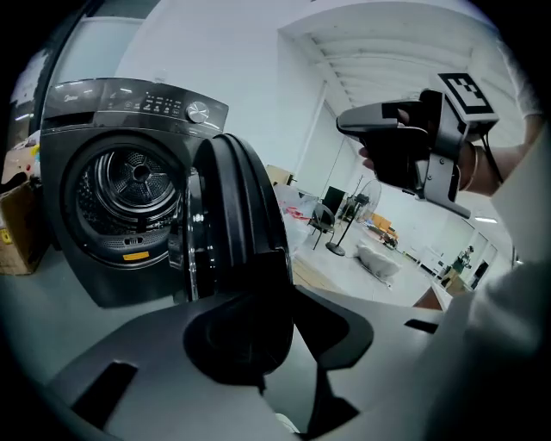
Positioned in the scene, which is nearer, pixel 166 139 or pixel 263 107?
pixel 166 139

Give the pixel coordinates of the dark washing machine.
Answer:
(130, 199)

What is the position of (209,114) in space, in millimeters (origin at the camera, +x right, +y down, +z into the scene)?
(-207, -333, 309)

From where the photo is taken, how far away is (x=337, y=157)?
3.284m

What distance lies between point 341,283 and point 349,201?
3.229 metres

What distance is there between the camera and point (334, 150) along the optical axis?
297.4cm

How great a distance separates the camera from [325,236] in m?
2.912

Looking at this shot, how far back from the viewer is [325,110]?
2.042 metres

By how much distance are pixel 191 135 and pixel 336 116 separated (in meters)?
3.348

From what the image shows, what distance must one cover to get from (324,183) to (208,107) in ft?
11.632

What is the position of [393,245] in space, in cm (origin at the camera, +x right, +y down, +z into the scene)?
(444.4, 94.1, 393.4)

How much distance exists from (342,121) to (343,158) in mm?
4422

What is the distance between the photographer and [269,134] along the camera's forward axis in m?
1.452

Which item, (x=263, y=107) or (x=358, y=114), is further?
(x=263, y=107)

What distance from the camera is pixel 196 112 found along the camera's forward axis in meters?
0.277

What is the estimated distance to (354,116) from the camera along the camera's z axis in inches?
4.46

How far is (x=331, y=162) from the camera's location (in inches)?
123.47
